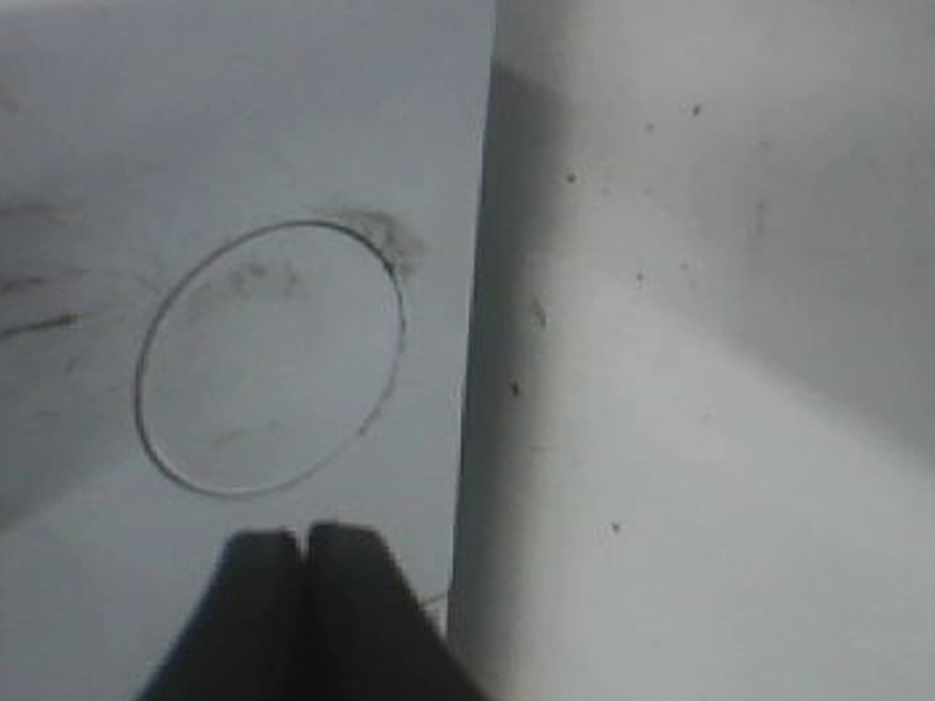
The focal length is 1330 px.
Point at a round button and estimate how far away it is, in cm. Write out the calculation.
Pixel: (270, 358)
Edges: (161, 468), (376, 253)
Apparent span = sqrt((376 - 161)**2 + (468 - 253)**2) = 304 px
Physical span ~ 3.5 cm
Depth = focal length * physical span / apparent span = 1330 * 3.5 / 304 = 15.3 cm
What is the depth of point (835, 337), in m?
0.14
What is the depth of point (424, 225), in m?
0.16
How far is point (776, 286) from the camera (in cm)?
14.5
